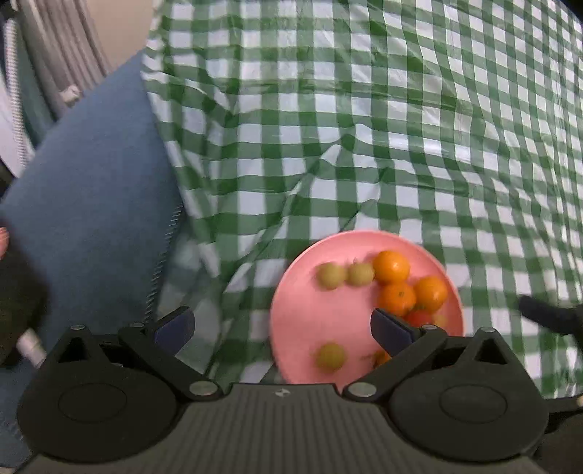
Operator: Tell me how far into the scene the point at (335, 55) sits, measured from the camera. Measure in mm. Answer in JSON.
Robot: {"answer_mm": 357}
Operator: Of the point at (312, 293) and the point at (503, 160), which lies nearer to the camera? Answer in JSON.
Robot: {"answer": "point at (312, 293)"}
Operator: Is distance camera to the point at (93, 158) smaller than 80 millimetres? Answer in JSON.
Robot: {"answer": false}
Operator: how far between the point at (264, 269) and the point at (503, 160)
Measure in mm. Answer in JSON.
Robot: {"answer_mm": 457}
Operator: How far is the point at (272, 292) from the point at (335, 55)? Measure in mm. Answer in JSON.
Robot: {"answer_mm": 377}
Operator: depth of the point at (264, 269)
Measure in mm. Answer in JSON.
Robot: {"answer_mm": 288}
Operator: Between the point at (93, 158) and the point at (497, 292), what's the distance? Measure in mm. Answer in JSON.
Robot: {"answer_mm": 466}
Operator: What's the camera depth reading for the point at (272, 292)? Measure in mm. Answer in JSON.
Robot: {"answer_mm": 277}
